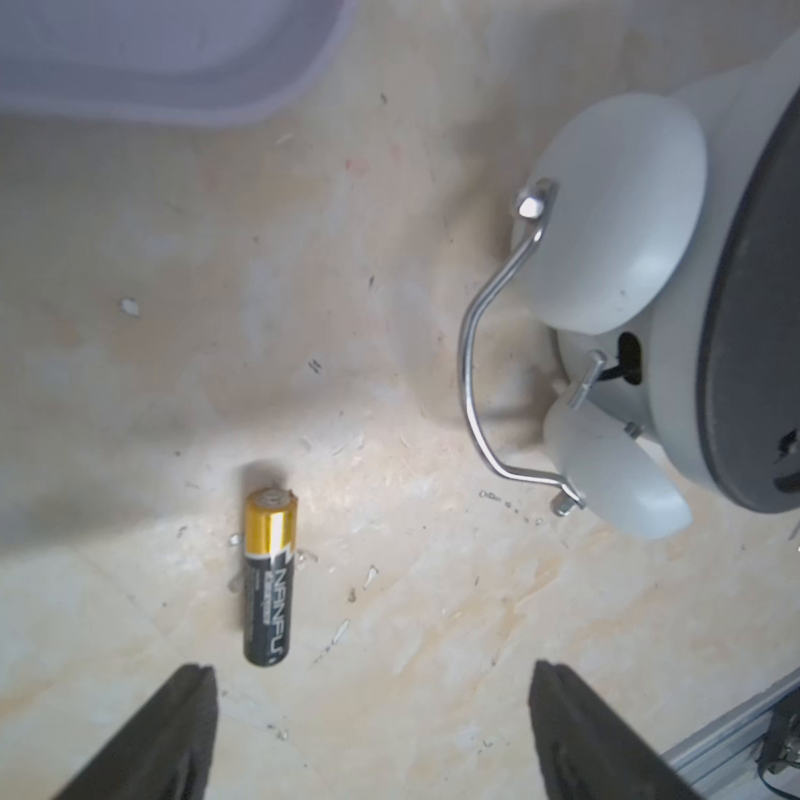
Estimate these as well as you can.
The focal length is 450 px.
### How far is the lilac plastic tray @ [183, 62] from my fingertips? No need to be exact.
Around 5 inches.

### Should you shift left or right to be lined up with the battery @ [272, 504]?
Left.

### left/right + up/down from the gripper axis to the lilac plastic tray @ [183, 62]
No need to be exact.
1 inch left, 4 inches up.

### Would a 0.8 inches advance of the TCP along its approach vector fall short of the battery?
Yep.

